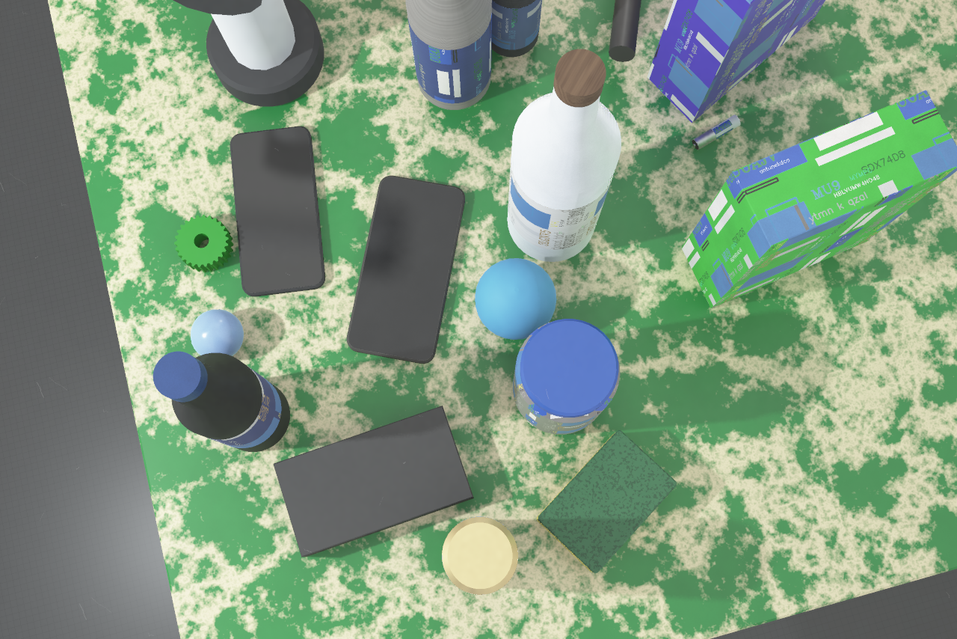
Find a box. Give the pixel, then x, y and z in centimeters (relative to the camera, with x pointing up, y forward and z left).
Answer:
(372,481), at (-12.9, 87.0, 8.5)

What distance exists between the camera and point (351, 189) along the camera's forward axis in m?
0.946

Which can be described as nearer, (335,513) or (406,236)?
(335,513)

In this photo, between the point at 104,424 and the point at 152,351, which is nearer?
the point at 152,351

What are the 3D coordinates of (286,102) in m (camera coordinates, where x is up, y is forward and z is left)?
(0.191, 0.956, 0.168)

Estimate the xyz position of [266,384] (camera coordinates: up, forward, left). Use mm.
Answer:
(-50, 828, 161)

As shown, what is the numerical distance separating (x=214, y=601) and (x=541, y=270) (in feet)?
1.230

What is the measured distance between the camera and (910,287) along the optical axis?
0.925 m

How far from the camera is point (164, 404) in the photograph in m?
0.910

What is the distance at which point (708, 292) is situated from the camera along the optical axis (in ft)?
2.985

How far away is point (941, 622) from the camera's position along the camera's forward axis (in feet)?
5.659

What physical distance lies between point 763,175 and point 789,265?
0.149m

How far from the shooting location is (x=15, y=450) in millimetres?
1790

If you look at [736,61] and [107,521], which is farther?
[107,521]

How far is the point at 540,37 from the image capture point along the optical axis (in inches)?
38.30

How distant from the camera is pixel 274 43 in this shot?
2.942ft

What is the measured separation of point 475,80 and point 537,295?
0.638 feet

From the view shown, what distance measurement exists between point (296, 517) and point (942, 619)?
127.1 cm
